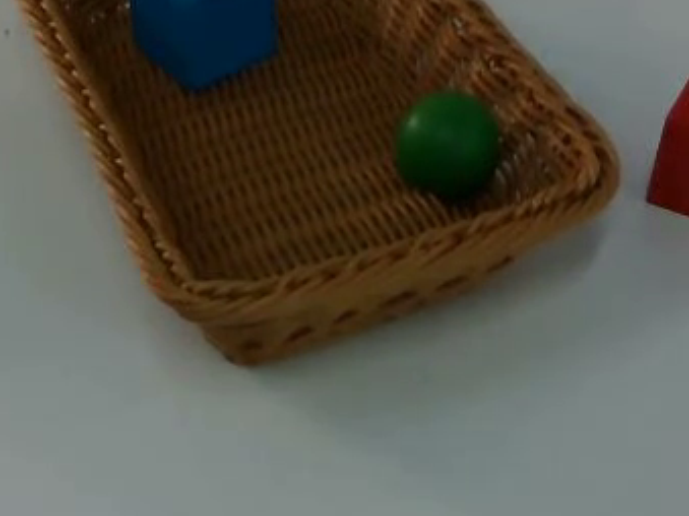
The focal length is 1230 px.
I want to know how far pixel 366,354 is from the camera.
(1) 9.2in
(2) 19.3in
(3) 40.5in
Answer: (2) 19.3in
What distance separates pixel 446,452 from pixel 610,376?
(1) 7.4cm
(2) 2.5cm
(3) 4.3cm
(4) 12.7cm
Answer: (1) 7.4cm
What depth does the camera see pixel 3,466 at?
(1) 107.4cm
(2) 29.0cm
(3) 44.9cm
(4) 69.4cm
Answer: (3) 44.9cm
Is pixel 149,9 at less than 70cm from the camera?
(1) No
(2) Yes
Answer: (2) Yes
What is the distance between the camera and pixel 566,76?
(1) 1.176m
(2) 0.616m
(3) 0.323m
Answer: (2) 0.616m
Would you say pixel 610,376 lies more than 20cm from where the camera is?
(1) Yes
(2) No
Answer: (1) Yes
